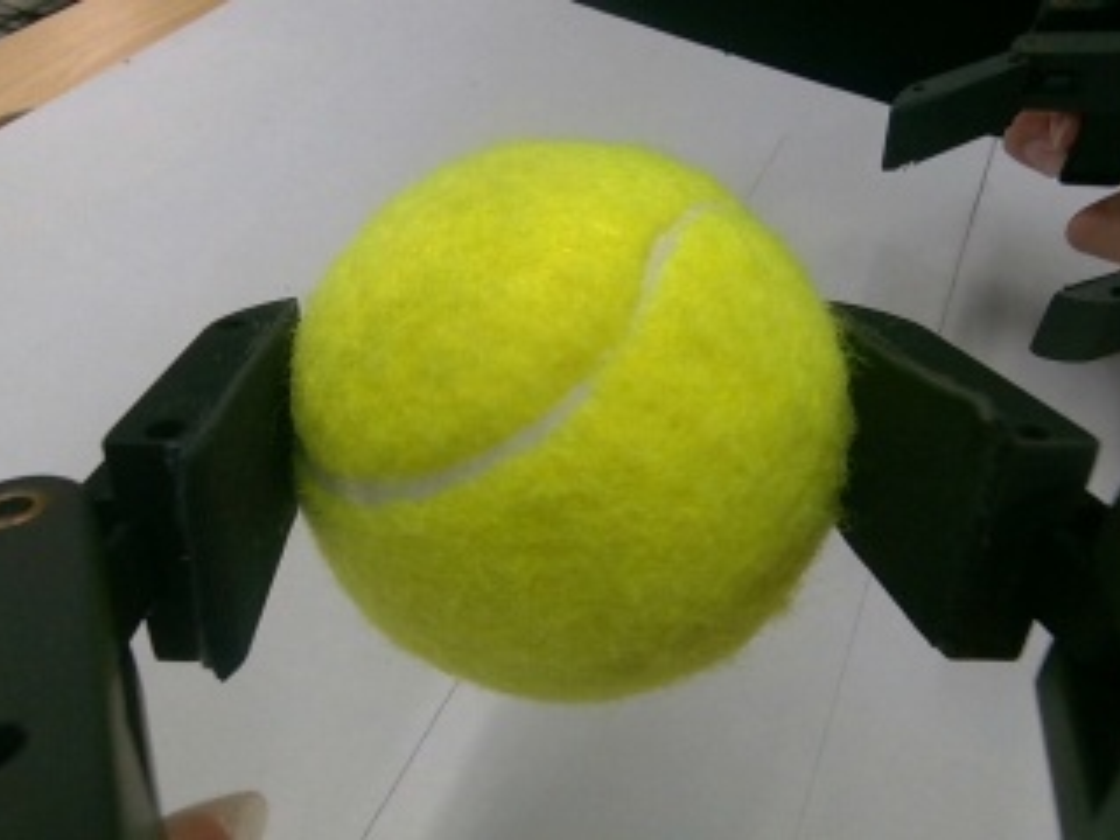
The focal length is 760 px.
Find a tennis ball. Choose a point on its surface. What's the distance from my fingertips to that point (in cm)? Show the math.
Where the fingertips would meet: at (540, 387), depth ≈ 10.8 cm
Tennis ball: at (572, 411), depth ≈ 5.9 cm
Forward = object depth − fingertip depth = 5.9 − 10.8 = -4.9 cm
Right of the fingertips ≈ 0.0 cm
Down from the fingertips ≈ 0.4 cm
Total distance = √(forward² + right² + down²) = √((-4.9)² + 0.0² + 0.4²) = 4.9 cm
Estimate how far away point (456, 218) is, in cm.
6.5
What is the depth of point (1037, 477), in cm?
7.0
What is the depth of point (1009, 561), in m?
0.075
